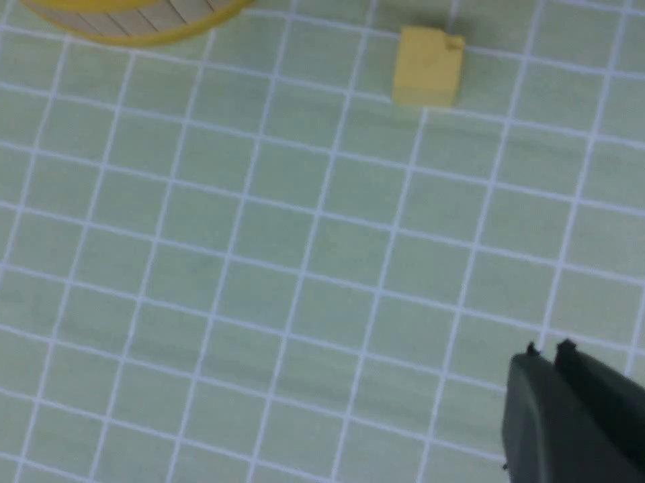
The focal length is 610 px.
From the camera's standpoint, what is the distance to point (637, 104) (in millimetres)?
352

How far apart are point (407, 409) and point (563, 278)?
117 millimetres

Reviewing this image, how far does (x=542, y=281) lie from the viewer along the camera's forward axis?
13.86 inches

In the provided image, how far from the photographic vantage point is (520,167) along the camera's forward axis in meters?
0.359

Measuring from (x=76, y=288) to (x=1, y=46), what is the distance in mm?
177

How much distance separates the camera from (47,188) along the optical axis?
0.404 metres

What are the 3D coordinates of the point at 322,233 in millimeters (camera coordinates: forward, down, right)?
(373, -5, 0)

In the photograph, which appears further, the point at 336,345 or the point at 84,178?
the point at 84,178

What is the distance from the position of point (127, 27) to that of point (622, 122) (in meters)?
0.287

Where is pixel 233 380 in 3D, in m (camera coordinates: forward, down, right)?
(0.373, 0.086, -0.055)

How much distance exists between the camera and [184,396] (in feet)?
1.235

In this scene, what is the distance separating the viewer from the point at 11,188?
1.339ft

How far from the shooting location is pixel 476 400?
35.0 cm

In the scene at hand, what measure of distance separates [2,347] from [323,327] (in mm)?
215

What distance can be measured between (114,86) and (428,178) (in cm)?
21.4

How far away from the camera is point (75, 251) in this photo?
39.6cm

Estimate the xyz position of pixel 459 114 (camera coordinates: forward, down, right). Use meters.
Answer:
(0.366, -0.076, 0.081)

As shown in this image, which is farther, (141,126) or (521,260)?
(141,126)

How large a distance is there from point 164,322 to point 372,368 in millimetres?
134

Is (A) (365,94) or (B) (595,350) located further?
(A) (365,94)

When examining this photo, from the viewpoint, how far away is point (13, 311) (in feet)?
1.311
